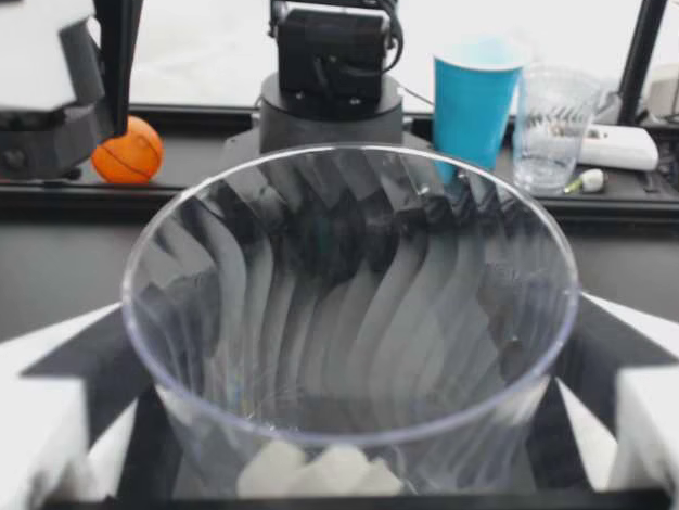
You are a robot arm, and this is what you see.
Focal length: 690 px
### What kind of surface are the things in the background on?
They are on a dark, flat surface with a black raised edge.

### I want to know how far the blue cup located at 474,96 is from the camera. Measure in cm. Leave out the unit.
61.6

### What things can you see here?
I can see a large clear container up close, cups, a small ball, a white device and some black equipment.

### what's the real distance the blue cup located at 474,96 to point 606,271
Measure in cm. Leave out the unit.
19.4

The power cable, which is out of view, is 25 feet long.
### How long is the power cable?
25 feet

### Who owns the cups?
I can't tell from the photo who owns them.

